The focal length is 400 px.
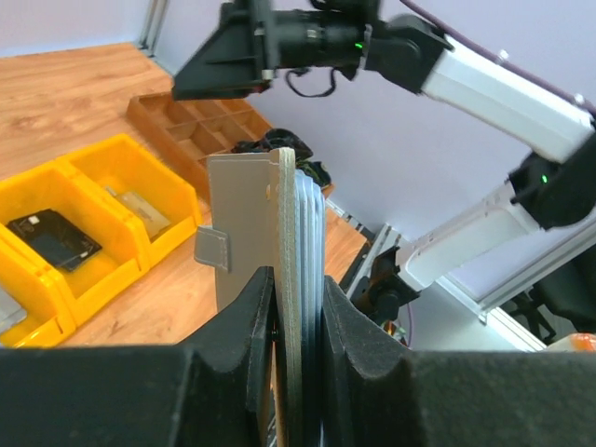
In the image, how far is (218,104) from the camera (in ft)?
2.774

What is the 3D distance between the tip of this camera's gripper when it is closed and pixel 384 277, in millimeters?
478

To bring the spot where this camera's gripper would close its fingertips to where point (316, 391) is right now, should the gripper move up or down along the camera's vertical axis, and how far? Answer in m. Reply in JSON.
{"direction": "down", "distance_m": 0.025}

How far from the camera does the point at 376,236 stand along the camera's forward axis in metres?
0.921

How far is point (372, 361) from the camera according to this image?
0.069m

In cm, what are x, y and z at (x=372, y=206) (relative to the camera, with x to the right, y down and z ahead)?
(17.3, -4.0, 93.9)

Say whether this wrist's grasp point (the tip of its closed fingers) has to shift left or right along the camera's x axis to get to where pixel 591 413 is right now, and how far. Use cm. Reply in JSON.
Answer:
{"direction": "right", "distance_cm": 2.2}

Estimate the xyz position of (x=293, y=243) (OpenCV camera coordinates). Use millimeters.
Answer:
(-1, 5, 108)

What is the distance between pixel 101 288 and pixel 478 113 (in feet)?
1.534

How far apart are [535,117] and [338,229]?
0.483 m

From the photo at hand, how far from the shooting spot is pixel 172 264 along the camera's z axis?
23.34 inches

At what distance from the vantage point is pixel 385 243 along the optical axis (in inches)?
35.61

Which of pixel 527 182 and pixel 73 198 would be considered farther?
pixel 73 198

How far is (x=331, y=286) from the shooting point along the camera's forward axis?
12.4 cm

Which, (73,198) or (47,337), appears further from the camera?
(73,198)

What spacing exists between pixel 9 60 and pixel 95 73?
0.455 ft

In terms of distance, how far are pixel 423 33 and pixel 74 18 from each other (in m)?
0.710

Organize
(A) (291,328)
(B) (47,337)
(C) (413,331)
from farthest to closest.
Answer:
(C) (413,331) → (B) (47,337) → (A) (291,328)

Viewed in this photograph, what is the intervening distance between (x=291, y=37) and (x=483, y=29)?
0.467 meters

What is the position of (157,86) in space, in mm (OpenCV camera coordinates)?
(-301, -295, 866)

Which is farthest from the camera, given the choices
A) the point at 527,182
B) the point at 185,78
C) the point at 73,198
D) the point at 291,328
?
the point at 73,198

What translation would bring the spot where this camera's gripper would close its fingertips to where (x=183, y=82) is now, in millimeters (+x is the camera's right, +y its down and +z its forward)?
(-103, -146, 212)

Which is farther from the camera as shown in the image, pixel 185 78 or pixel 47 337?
pixel 47 337

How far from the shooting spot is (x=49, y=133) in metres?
0.639

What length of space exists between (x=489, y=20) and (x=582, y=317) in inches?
78.93

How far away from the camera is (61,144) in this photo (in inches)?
25.01

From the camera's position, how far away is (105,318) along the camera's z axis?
0.494 m
